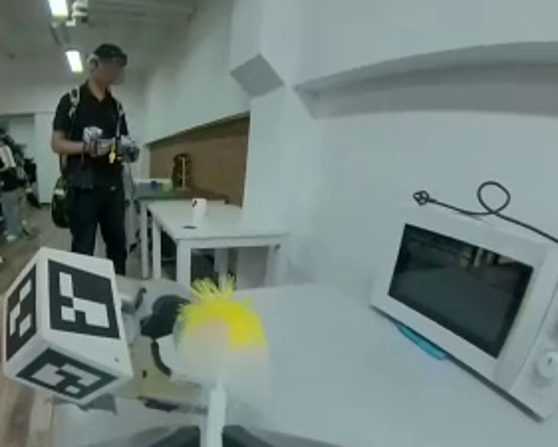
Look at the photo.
**Estimate how far from the lens the spot at pixel (159, 219) is.**
About 4.6 ft

**Is the spot at pixel (344, 420) more distant from the camera than 2 ft? Answer yes or no.**
No

**If I'm looking through this camera, how far away is the spot at pixel (421, 243)?**
About 2.0 ft

**I'm trying to figure out if the spot at pixel (368, 44) or the spot at pixel (191, 171) is closer to the camera. Which?**
The spot at pixel (368, 44)

**Tell me the distance from the viewpoint to the spot at pixel (205, 255).**
About 9.8 ft

**Is distance camera to the spot at pixel (265, 44) smaller than 2 ft? Answer yes or no.**
No

